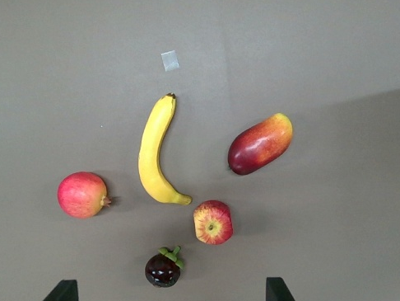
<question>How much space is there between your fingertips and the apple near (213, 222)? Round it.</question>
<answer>It's 35 centimetres.</answer>
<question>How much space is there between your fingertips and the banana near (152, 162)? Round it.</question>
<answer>It's 37 centimetres.</answer>
